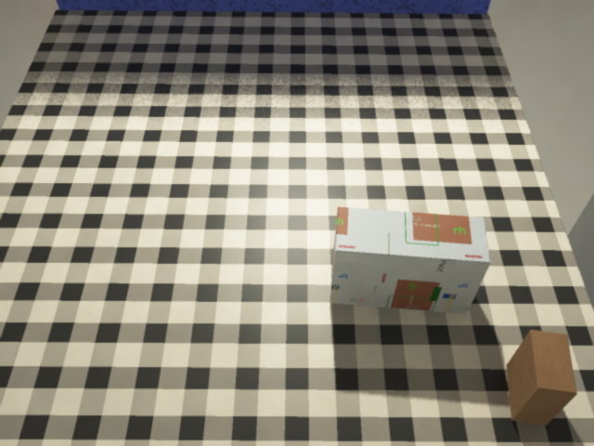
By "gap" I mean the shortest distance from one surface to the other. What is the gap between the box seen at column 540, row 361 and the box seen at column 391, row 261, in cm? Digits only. 5.7
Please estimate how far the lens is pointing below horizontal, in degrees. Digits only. 52
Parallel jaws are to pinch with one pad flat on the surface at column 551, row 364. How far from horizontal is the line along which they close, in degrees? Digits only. 90
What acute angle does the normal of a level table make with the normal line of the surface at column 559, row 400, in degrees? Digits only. 90
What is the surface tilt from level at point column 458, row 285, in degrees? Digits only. 90
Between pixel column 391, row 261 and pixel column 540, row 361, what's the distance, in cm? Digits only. 13.8
